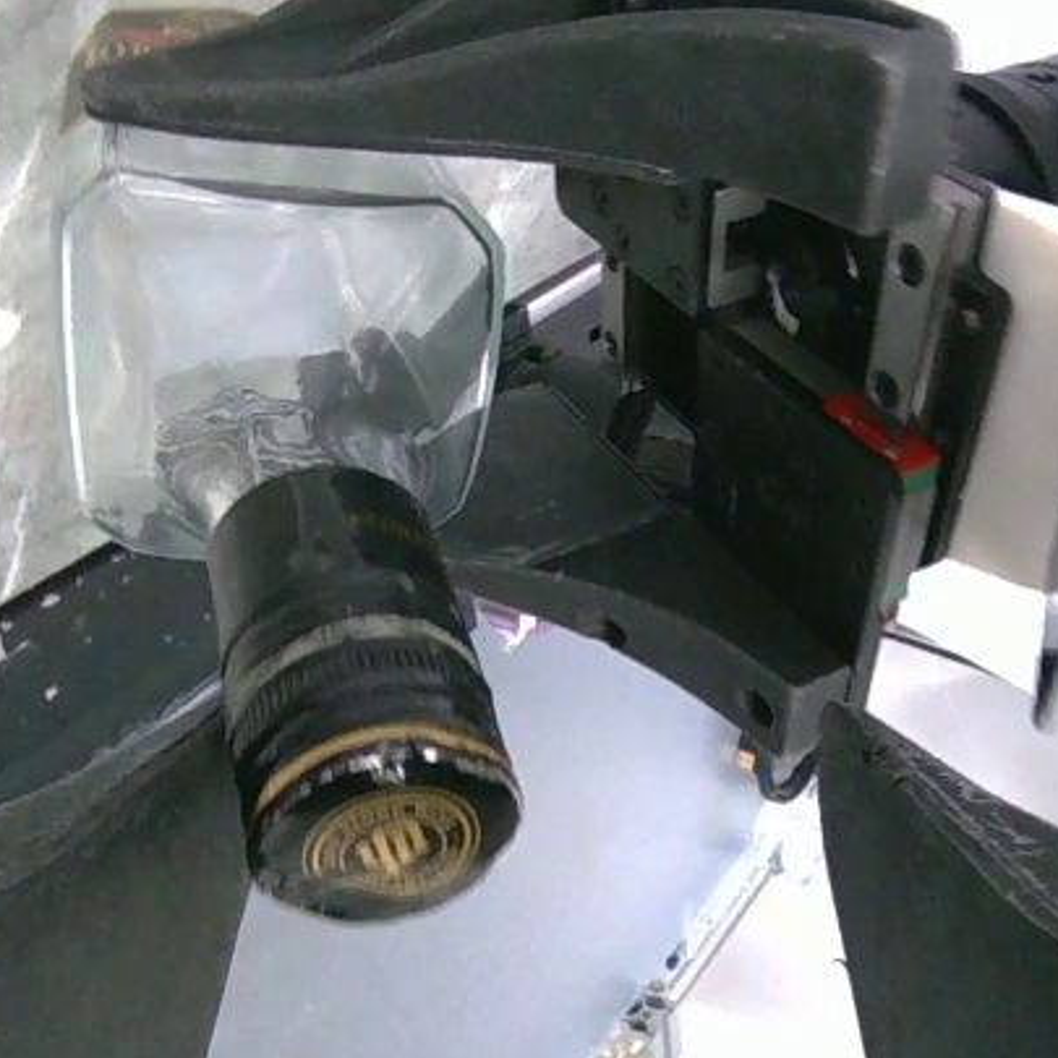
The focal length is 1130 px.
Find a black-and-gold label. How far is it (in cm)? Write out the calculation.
Location: (387, 845)
Edge pixels: (304, 843), (479, 843)
Apparent span = 479 − 304 = 175 px
Real span ≈ 1.9 cm
Depth = focal length × real span ÷ apparent span = 1130 × 1.9 ÷ 175 = 12.3 cm
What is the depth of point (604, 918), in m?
0.705
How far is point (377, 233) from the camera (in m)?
0.172
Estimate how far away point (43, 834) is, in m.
0.094
